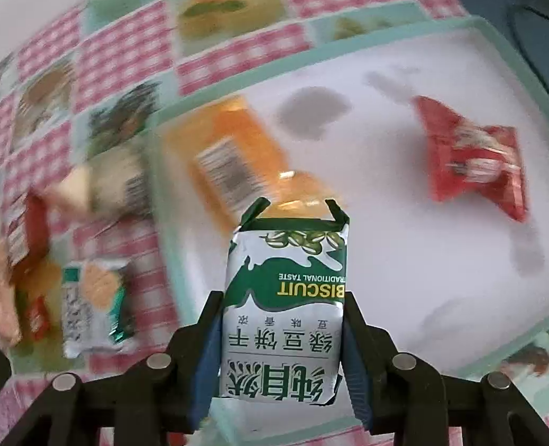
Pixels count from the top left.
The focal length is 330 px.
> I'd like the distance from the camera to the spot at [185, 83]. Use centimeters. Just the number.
26
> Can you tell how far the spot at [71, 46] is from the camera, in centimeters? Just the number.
31
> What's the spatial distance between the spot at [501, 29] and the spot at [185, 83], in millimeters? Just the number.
318
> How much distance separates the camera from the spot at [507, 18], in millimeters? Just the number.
227
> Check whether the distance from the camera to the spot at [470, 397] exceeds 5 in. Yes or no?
no
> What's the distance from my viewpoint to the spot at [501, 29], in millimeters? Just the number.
225
